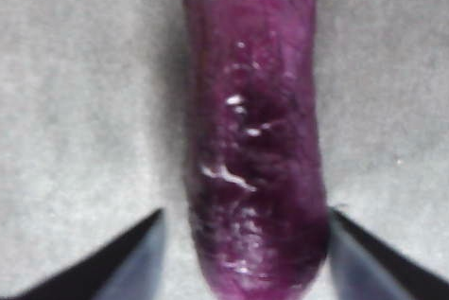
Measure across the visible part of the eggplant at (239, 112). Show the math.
Actual size ≈ 3.4 cm
Opposite edges: (189, 115), (314, 108)
Apparent size = sqrt((314 - 189)^2 + (115 - 108)^2) = 125 px
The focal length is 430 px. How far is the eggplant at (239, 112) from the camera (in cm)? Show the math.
Depth = focal length * actual size / apparent size = 430 * 3.4 / 125 = 11.7 cm
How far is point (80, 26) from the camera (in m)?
0.139
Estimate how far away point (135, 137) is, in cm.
14.8
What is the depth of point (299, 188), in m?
0.109
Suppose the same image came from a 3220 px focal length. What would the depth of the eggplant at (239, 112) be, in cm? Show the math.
Depth = focal length * actual size / apparent size = 3220 * 3.4 / 125 = 87.6 cm
